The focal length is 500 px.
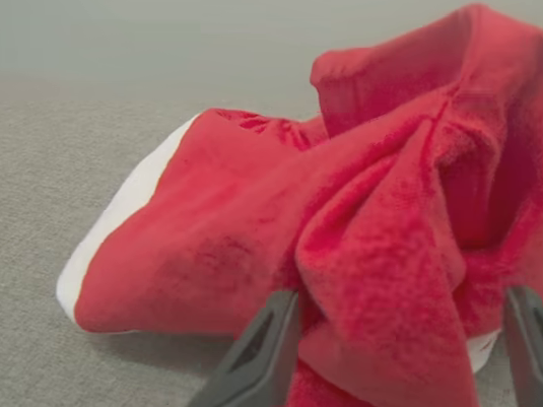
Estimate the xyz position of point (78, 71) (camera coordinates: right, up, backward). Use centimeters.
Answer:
(-27.7, 19.4, -82.5)

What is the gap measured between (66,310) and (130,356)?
0.026m

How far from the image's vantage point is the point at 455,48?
98 millimetres

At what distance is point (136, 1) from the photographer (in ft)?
2.330

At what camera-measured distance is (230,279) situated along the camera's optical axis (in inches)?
4.70

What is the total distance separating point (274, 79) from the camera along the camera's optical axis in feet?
2.228

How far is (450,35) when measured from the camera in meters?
0.097

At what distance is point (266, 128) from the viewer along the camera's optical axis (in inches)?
7.68

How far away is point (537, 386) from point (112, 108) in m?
0.363

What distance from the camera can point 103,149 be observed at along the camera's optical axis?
326mm

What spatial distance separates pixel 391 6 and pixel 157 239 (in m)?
0.500

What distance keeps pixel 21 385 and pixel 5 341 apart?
0.081ft

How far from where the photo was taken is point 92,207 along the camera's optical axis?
0.268 m

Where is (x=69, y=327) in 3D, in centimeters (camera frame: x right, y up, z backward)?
(-7.1, -4.5, -20.1)

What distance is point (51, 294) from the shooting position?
21.8cm

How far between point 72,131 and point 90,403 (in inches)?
8.93

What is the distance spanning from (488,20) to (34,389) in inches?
6.94

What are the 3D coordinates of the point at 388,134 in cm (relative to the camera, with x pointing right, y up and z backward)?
(2.2, 1.3, -9.6)
